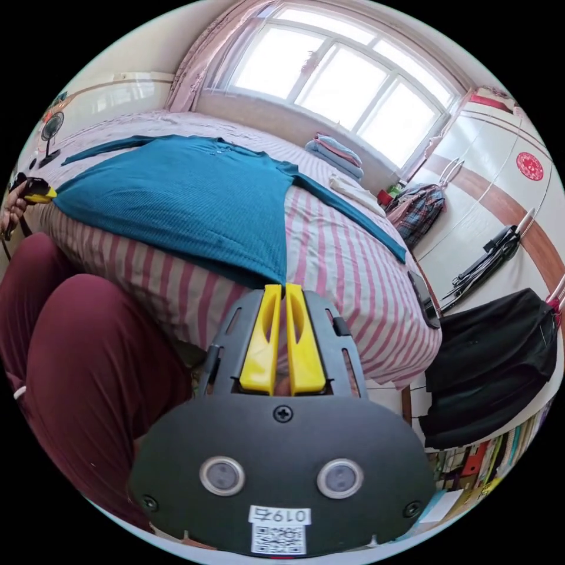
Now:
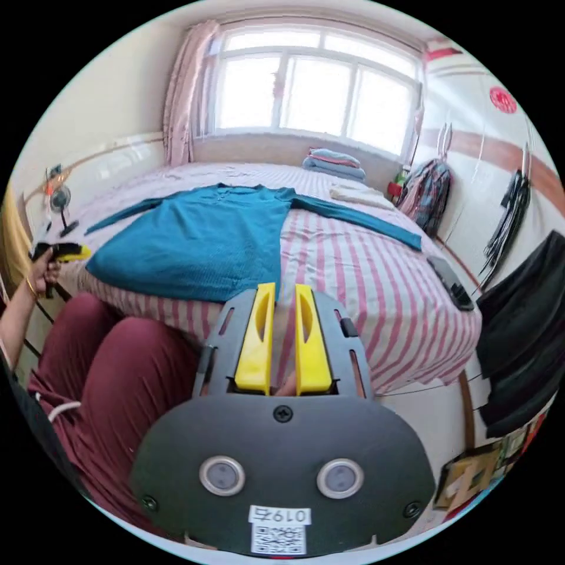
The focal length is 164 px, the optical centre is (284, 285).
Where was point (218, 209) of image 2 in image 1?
[215, 161]
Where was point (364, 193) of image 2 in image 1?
[360, 193]
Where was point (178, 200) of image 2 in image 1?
[171, 143]
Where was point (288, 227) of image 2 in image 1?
[289, 202]
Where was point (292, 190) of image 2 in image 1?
[296, 167]
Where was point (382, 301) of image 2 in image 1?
[373, 301]
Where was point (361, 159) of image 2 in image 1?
[363, 159]
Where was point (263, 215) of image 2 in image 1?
[263, 181]
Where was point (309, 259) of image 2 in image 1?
[311, 242]
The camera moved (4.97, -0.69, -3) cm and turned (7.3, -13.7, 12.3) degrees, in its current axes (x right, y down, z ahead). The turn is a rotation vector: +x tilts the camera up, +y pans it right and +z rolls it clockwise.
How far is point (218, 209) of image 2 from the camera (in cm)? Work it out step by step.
In image 1: (215, 161)
Lens distortion: too large to triangulate
Depth ≈ 43.6 cm
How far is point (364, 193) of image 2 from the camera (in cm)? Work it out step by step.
In image 1: (360, 193)
Lens distortion: too large to triangulate
Depth ≈ 70.0 cm
